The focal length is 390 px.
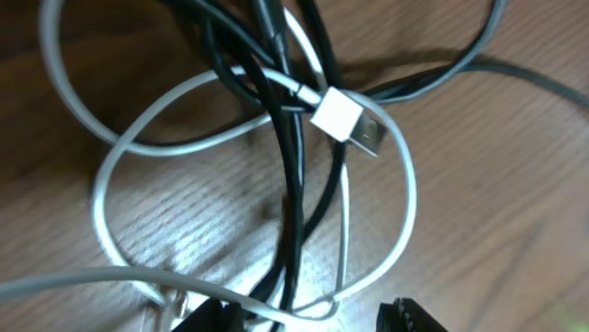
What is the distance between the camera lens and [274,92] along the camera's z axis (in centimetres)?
13.7

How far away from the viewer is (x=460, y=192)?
0.623 ft

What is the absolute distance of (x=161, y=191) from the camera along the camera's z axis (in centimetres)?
13.7

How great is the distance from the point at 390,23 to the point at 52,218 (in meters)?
0.142

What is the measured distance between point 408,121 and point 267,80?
7.0cm

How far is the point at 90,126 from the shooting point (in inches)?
4.91

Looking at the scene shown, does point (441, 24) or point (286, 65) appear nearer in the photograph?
point (286, 65)

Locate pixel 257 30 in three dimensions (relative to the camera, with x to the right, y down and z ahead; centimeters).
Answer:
(-1.3, -4.7, 13.8)

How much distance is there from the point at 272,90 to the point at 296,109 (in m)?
0.012

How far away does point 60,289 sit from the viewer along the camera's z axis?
0.430ft

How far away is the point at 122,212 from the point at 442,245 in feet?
0.484

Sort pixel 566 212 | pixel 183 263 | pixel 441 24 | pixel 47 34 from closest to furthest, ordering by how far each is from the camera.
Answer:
1. pixel 47 34
2. pixel 183 263
3. pixel 441 24
4. pixel 566 212

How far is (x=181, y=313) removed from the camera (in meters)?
0.148

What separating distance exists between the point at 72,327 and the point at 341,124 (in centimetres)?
11.9

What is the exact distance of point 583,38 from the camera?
20.2 cm

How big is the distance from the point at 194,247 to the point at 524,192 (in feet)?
0.579

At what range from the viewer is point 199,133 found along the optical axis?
0.455 ft

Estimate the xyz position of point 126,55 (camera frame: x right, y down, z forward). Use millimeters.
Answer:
(-53, -35, 126)

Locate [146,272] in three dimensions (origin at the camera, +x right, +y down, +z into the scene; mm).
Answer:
(-53, 38, 139)

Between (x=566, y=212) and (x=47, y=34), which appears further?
(x=566, y=212)

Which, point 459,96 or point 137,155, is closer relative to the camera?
point 137,155

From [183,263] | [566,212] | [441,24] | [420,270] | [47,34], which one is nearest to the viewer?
[47,34]

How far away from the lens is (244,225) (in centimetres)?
15.1
